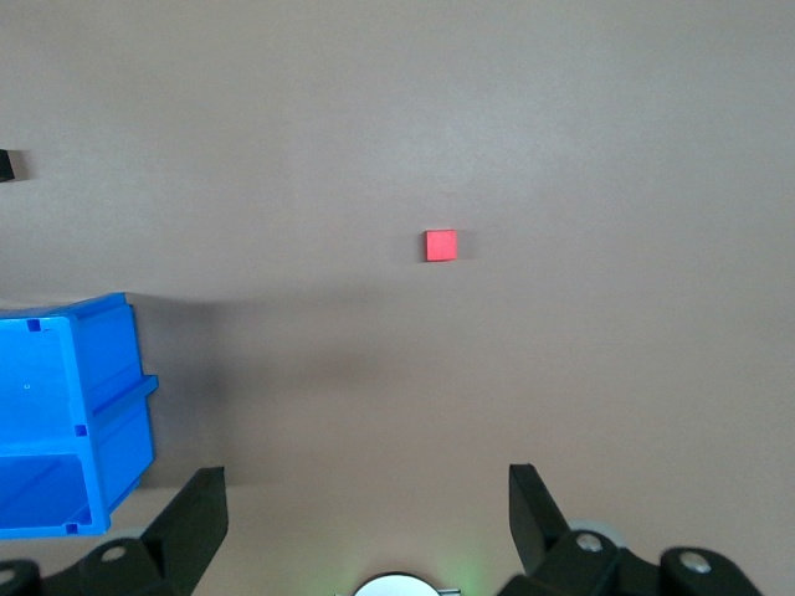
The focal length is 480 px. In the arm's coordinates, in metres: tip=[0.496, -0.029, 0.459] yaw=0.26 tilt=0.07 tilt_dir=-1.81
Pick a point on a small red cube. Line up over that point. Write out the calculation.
Small red cube: pixel (440, 241)
Spot straight below the gripper: (399, 283)
Gap right in the image ~ 0.051 m
Gap up in the image ~ 0.055 m
Image right, in the arm's axes = (cos(yaw), sin(yaw)) = (cos(0.26), sin(0.26)) = (0.966, 0.257)
Image up, in the arm's axes = (-sin(yaw), cos(yaw)) = (-0.257, 0.966)
Move = gap right * image right + gap up * image up = 0.051 * (0.966, 0.257) + 0.055 * (-0.257, 0.966) = (0.035, 0.066) m
Target = tip + move = (0.496, -0.029) + (0.035, 0.066) = (0.531, 0.037) m
Distance to move = sqrt(0.035**2 + 0.066**2) = 0.075 m
Lined up to begin with (within 0.02 m)? 0.075 >= 0.02, so no
